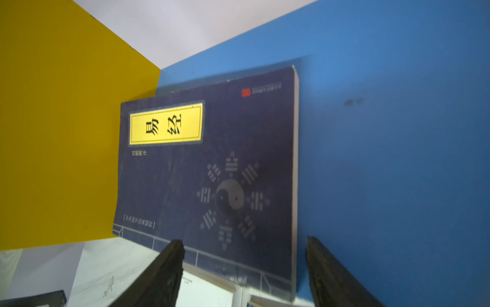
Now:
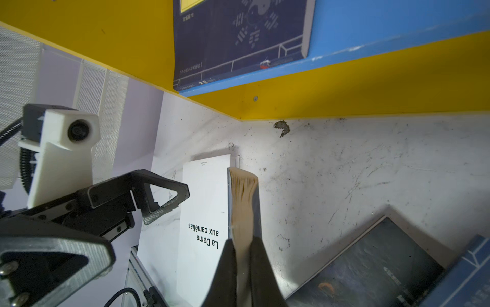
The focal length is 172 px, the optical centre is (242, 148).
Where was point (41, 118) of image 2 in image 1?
out of view
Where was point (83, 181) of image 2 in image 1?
out of view
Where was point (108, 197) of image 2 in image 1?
out of view
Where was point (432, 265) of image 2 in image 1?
out of view
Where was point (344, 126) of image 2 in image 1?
hidden
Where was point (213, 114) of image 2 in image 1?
hidden
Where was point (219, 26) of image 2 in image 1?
[179, 187]
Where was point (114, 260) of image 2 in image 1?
moved
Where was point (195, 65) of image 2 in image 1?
[145, 220]
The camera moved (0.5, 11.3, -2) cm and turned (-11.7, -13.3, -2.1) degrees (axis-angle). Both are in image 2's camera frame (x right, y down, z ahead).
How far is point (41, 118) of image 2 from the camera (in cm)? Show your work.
Match in image 1: out of view, so can't triangulate
Depth by eye ≈ 14.5 cm
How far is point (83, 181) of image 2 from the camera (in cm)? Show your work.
Match in image 1: out of view, so can't triangulate
Depth by eye ≈ 18.1 cm
